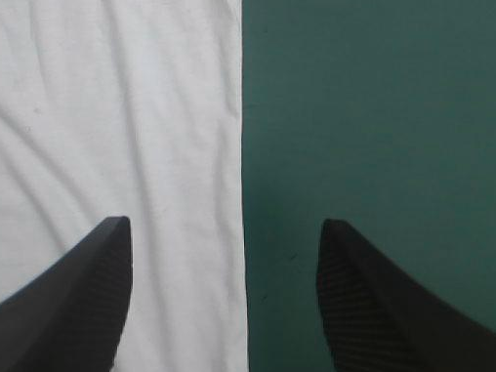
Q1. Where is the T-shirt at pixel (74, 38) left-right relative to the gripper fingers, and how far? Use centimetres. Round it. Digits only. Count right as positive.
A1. -10

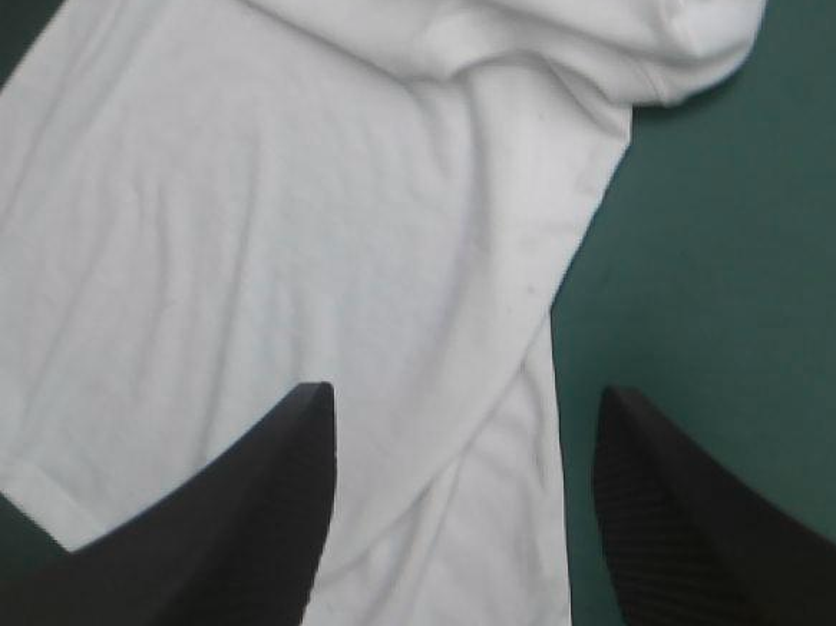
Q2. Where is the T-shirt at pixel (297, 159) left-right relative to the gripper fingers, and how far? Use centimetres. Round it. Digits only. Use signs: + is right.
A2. -9

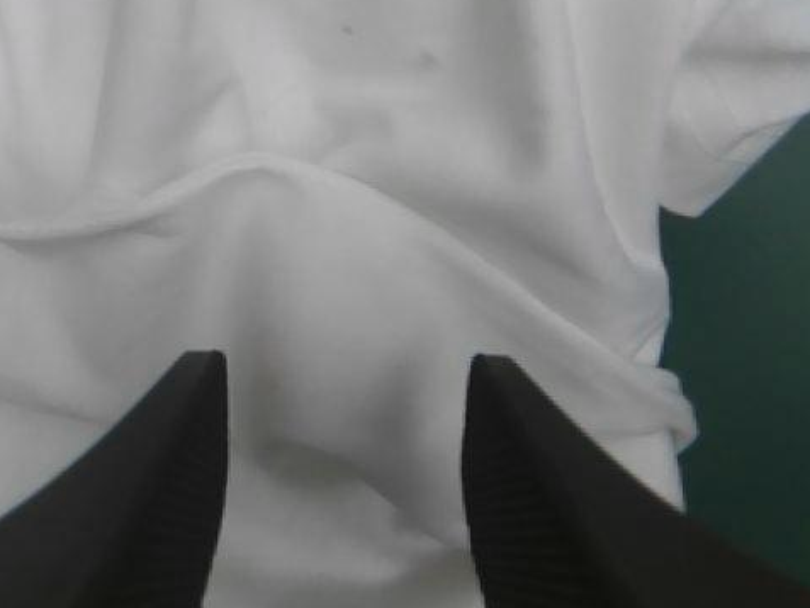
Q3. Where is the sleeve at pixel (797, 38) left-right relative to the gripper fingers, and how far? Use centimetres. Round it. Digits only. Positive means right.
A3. 8

